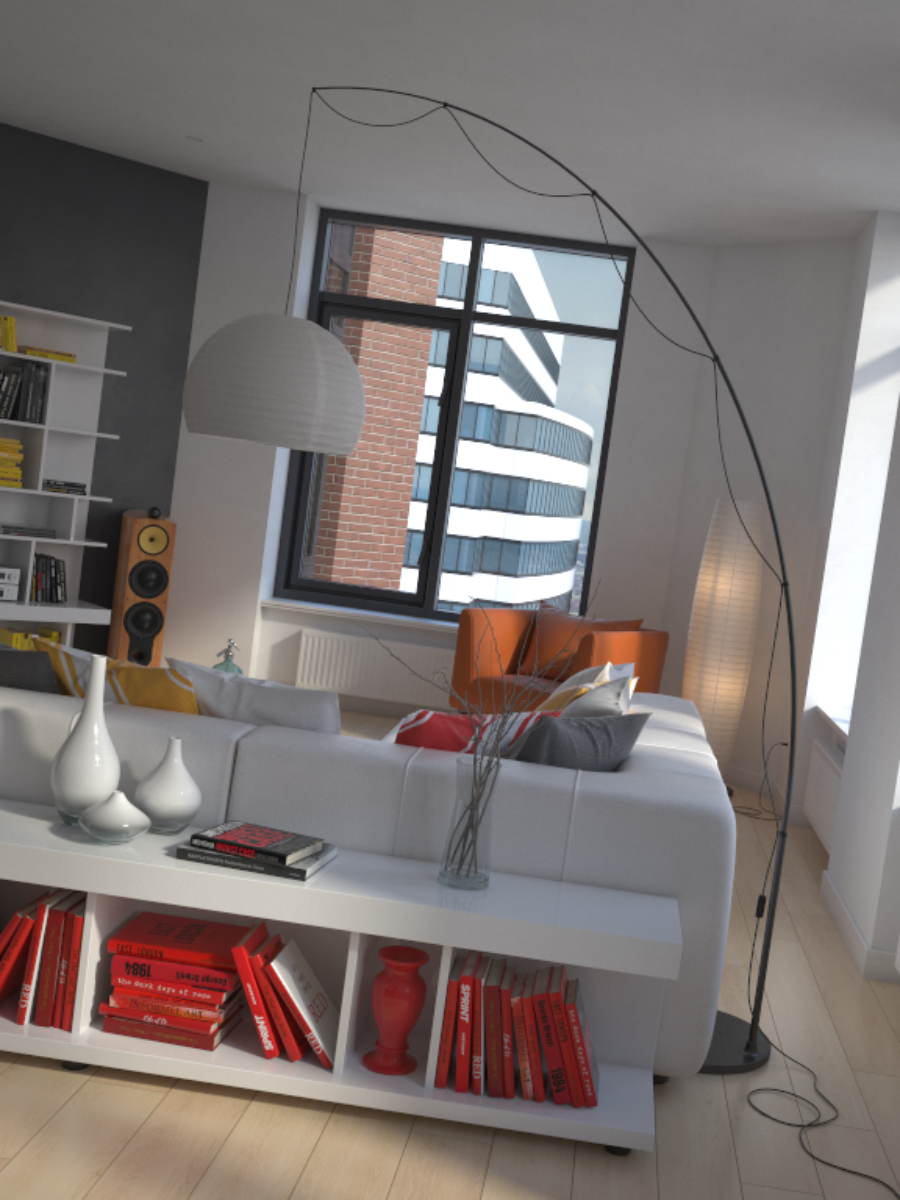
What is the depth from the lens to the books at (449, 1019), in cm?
313.1
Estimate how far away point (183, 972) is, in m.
3.19
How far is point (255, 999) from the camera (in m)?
3.11
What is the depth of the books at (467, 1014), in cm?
313.7
